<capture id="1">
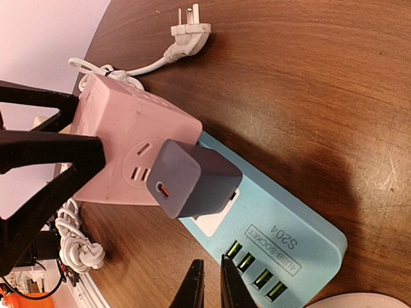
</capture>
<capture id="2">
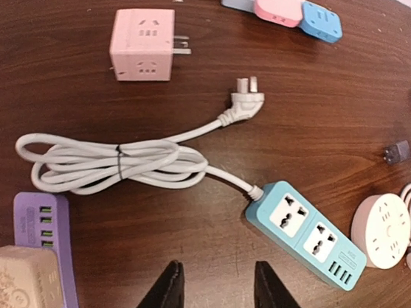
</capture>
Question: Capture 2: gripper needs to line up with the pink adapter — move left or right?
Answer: right

